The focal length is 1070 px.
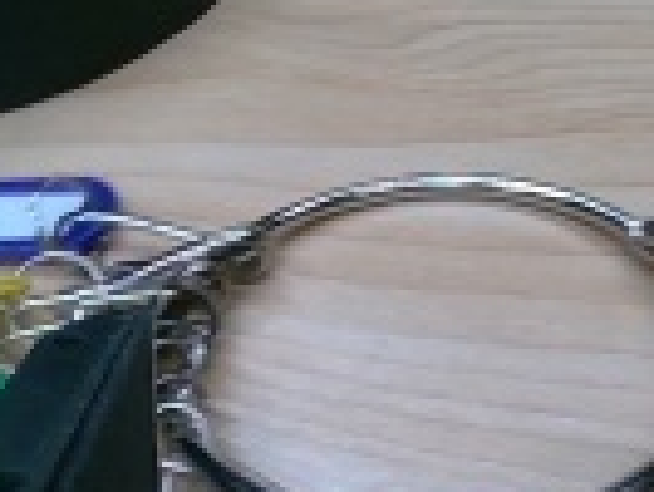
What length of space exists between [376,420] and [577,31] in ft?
0.341

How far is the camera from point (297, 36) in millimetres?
238

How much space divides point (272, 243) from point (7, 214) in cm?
5.3

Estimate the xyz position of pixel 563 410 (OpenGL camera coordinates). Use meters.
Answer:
(0.035, -0.025, -0.156)

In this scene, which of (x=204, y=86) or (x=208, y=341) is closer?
(x=208, y=341)

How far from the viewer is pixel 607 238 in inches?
7.12

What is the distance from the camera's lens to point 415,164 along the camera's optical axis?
0.663 feet

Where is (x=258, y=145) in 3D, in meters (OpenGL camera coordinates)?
(-0.014, 0.019, -0.213)

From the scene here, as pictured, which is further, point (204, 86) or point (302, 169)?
point (204, 86)

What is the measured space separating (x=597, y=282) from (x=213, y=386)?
6.4 cm

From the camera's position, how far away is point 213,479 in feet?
0.450

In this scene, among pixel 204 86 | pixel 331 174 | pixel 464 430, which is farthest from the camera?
pixel 204 86

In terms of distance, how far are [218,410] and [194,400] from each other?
0.050 feet

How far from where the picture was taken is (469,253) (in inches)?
7.20

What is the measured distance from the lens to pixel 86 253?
19.4 centimetres

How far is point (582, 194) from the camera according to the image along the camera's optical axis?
18.5 centimetres

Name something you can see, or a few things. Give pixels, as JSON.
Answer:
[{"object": "key ring", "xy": [445, 356]}]

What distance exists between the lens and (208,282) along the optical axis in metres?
0.175
